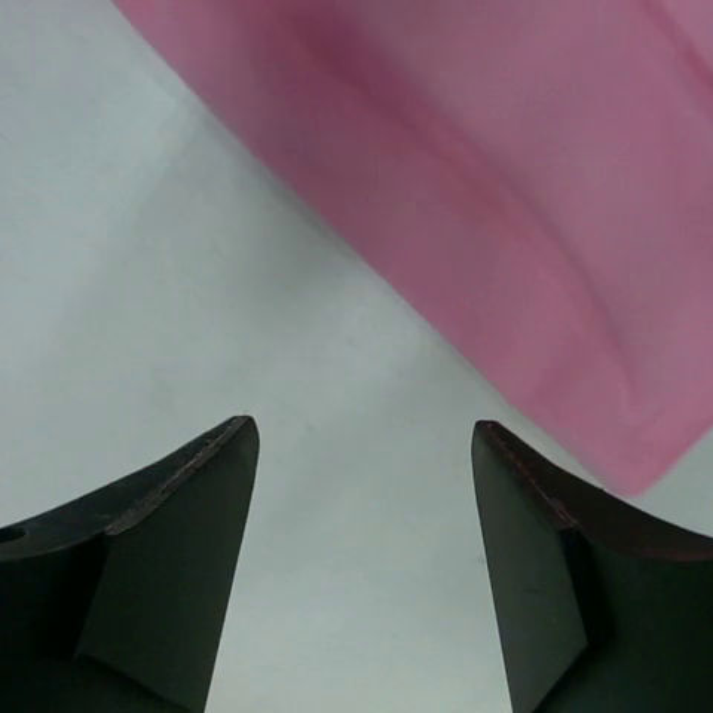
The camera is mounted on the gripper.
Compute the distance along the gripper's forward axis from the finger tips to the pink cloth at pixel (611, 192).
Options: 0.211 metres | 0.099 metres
0.099 metres
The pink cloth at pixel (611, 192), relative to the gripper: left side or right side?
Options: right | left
right
